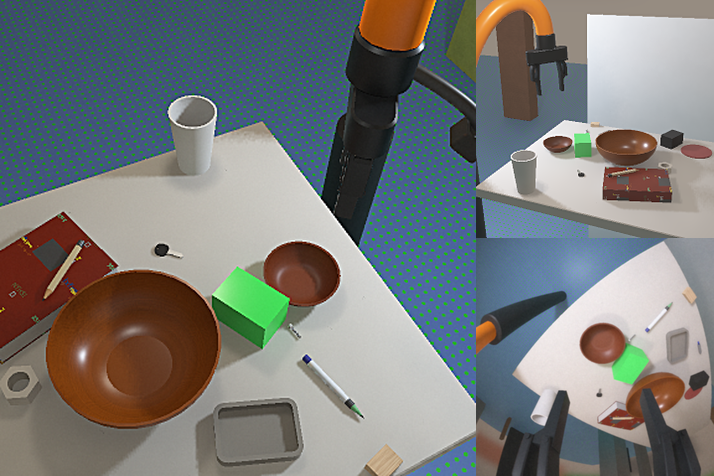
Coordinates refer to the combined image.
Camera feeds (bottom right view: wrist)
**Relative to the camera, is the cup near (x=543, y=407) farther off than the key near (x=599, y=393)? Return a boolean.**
false

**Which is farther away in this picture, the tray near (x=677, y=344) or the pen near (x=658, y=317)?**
the tray

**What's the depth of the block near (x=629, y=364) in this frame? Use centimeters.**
approximately 27 cm

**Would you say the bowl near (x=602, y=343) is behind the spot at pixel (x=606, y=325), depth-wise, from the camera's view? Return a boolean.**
true

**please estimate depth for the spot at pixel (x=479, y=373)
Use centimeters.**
approximately 142 cm

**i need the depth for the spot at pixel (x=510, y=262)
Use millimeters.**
approximately 727 mm

